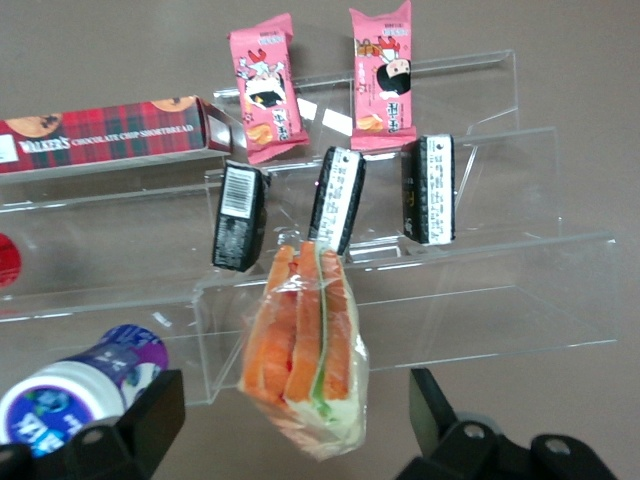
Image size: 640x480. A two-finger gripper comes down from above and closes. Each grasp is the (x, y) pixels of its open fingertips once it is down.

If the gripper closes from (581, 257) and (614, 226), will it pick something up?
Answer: Yes

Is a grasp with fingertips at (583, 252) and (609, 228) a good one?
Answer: Yes

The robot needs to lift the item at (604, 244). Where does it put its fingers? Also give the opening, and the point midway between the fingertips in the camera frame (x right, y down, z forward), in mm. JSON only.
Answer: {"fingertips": [[586, 253], [610, 232]], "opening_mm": 33, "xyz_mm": [286, 2, 398]}

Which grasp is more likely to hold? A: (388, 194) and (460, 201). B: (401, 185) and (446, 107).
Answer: A

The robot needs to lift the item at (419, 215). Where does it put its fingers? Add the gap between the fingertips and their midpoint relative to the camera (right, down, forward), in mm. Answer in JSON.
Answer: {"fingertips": [[391, 192], [457, 189]], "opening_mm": 50, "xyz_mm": [75, -37, 290]}

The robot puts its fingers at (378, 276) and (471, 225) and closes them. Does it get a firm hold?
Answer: No

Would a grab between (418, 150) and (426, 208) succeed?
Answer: No

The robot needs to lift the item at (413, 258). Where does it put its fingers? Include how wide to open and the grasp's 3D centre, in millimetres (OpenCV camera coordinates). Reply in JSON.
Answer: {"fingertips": [[422, 232], [428, 268]], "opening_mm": 28, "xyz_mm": [76, 7, 287]}

